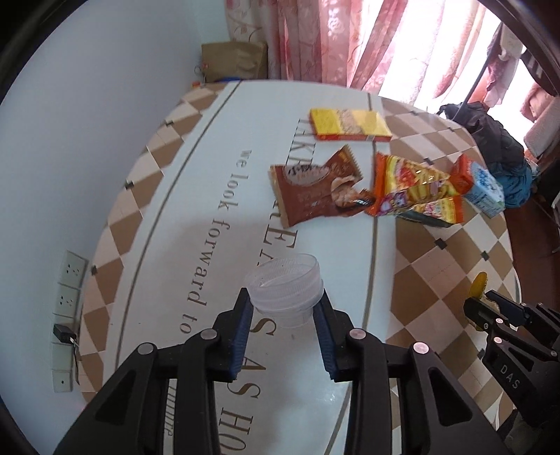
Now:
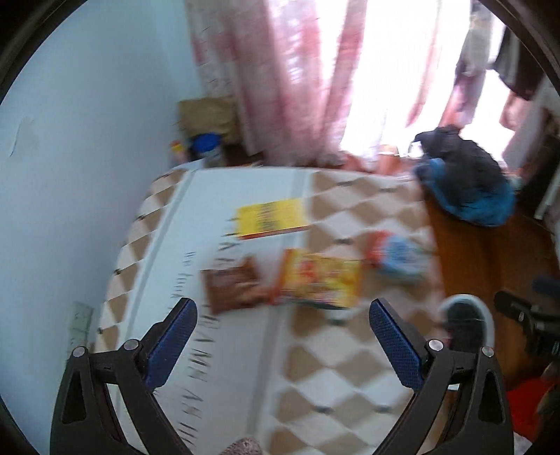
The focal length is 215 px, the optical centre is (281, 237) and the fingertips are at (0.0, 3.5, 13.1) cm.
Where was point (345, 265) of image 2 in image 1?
[444, 178]
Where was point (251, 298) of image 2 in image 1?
[351, 200]
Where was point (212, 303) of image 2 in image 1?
[285, 211]
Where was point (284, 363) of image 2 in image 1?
[393, 289]
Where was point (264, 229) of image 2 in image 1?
[349, 131]
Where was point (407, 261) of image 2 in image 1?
[493, 189]
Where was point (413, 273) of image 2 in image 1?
[500, 201]
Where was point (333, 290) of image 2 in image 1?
[439, 202]
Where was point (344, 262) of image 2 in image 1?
[442, 175]
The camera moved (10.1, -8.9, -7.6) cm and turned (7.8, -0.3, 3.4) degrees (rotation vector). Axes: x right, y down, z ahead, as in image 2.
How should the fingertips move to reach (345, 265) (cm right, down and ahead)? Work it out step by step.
In image 1: (444, 178)
Lens distortion: too large to triangulate
Estimated depth ≈ 27.4 cm
Right of the camera ≈ 8.4 cm
Down from the camera ≈ 3.7 cm
From the fingertips = (right, down, depth) - fingertips = (8.4, 3.7, 27.4) - (0.0, 3.5, 13.1) = (8.4, 0.2, 14.3) cm
Is that point where the fingertips would close? no
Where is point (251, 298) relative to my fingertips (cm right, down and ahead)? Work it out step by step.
In image 1: (351, 200)
Lens distortion: small
Corrected for the turn = (351, 200) rotated by (-7.8, 0.3, -3.4) degrees = (350, 226)
Disparity in x = 350 - 251 = 99 px
Pixels from centre = 350 - 281 = 69 px
Depth = (focal length · move right - pixels from centre · move ahead) / disparity = (215 · 10.1 - 69 · (-7.6)) / 99 = (2171.5 - (-524.4)) / 99 = 2695.9 / 99 = 27.2 cm
Right of the camera ≈ -4.0 cm
Down from the camera ≈ 8.0 cm
From the fingertips = (right, down, depth) - fingertips = (-4.0, 8.0, 27.2) - (0.0, 3.5, 13.1) = (-4.0, 4.5, 14.1) cm
Is that point where the fingertips would close? no
